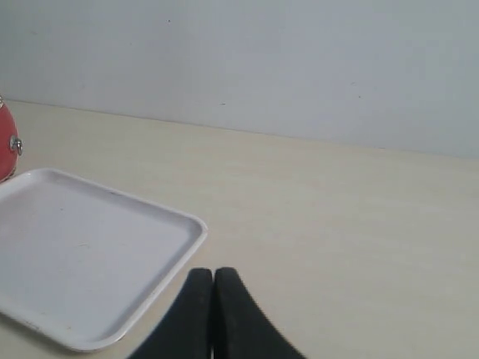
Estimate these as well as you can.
Relative to my fingertips, how far to the side is the tray seen at 66,254?
Answer: 5.5 in to the left
Robot, how far forward along the approach axis is the tray seen at 66,254 from your fingertips?
Answer: 10.1 in
